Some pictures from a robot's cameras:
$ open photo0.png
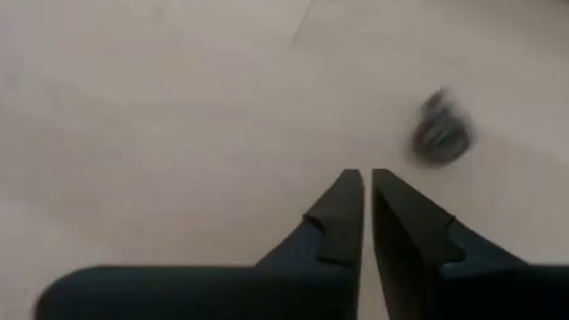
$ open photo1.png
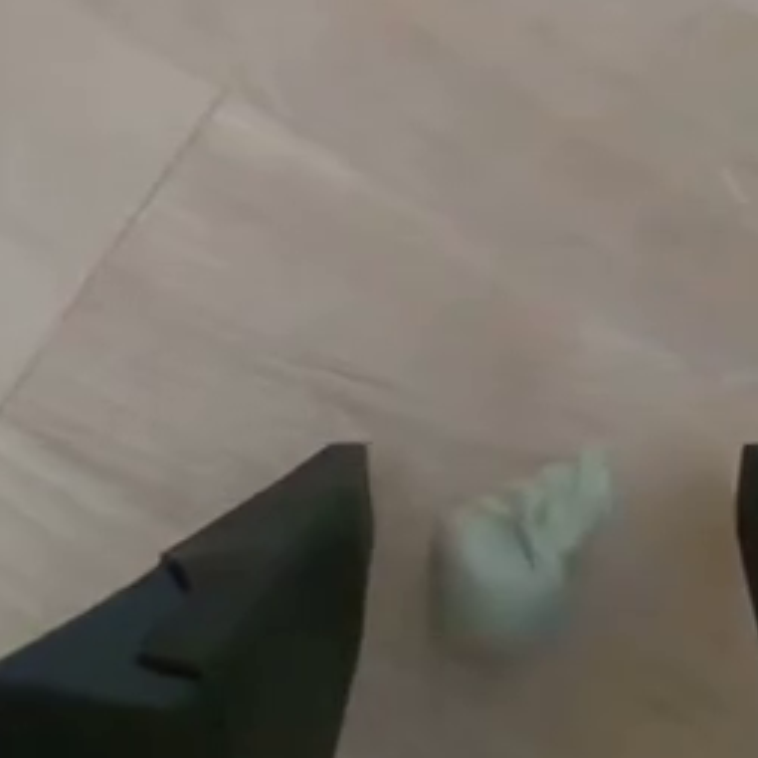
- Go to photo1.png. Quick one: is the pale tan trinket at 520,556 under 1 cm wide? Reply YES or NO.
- NO
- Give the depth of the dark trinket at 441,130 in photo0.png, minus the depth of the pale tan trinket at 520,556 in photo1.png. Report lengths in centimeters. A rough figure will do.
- 4 cm
